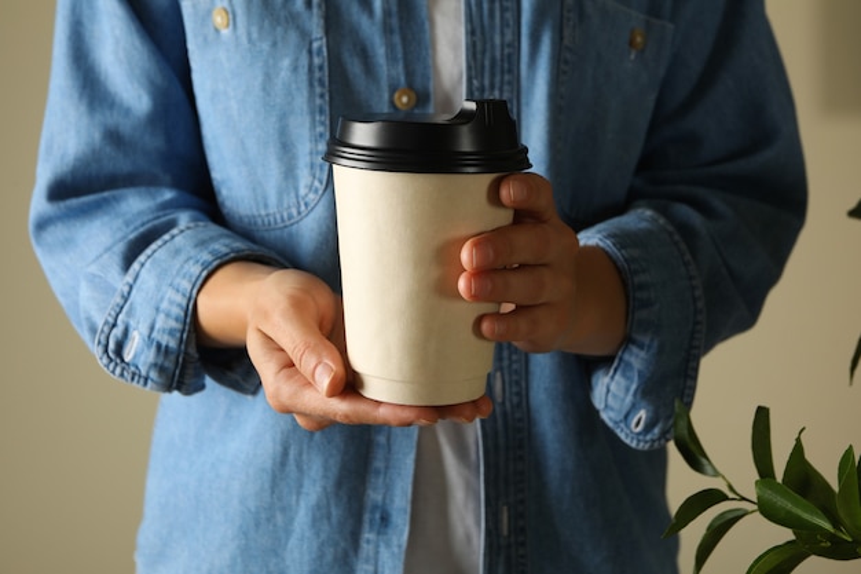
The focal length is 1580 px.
spatial distance the green leaf at [809, 481] to the white paper cup at [417, 248] = 19.5 centimeters
the green leaf at [809, 481] distance from viewpoint = 63.6 centimeters
larger in reality the black plastic lid or the white paper cup at [417, 248] = The white paper cup
object width the white paper cup at [417, 248] = 7.7 centimeters
